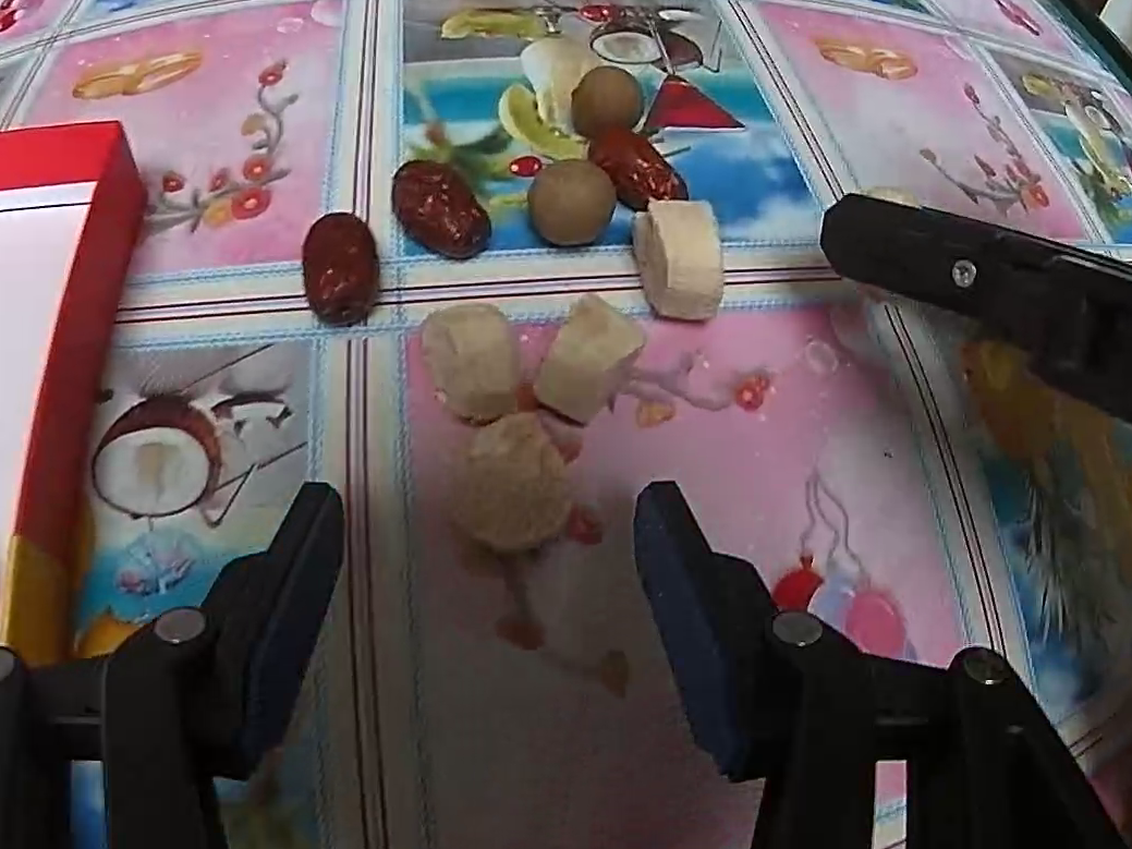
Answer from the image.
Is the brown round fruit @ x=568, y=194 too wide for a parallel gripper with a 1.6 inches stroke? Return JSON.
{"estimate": false}
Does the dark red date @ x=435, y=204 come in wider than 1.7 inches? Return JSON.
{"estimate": false}
